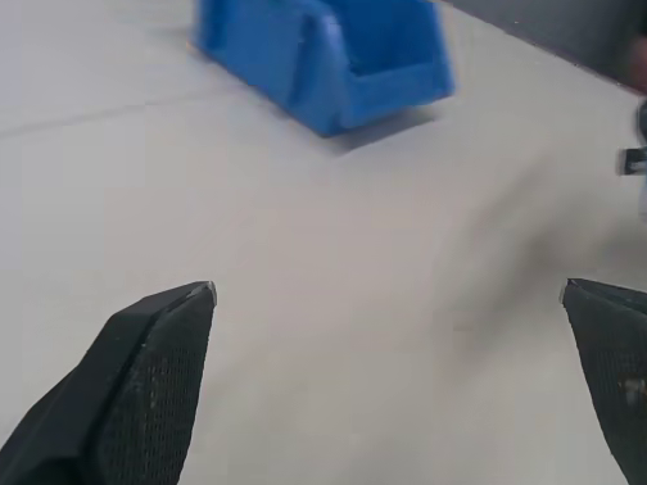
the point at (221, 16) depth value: 37.6cm
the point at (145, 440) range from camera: 6.9cm
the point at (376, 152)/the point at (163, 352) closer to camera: the point at (163, 352)
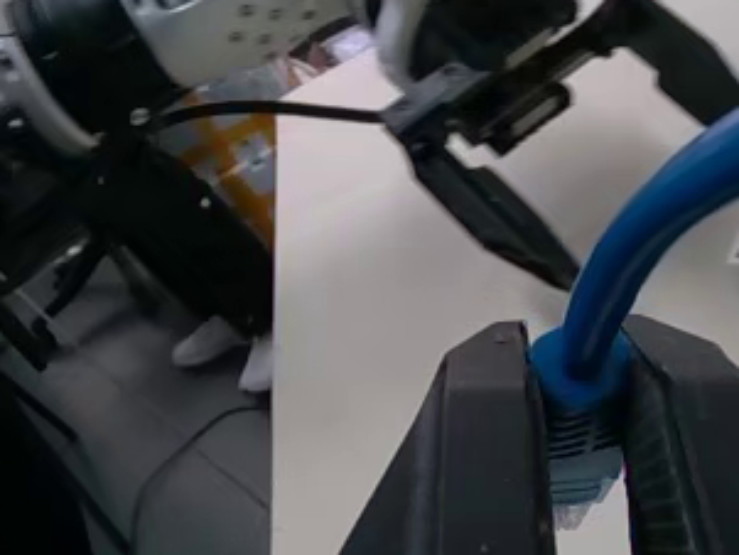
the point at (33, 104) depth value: 35.9cm
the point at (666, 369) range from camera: 7.8cm
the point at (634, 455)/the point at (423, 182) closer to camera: the point at (634, 455)
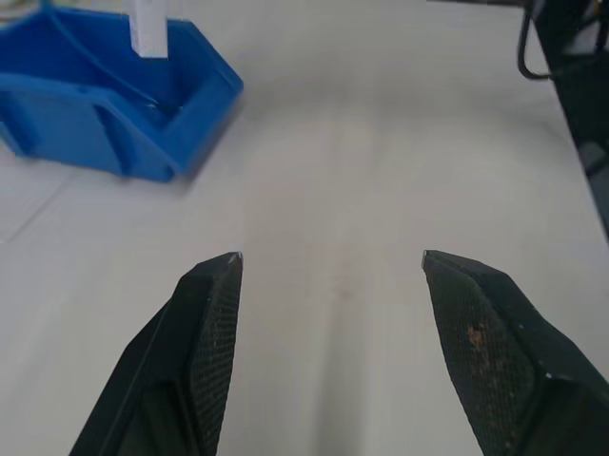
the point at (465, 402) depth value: 7.6cm
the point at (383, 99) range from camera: 36.1cm
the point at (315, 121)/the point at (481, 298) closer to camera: the point at (481, 298)
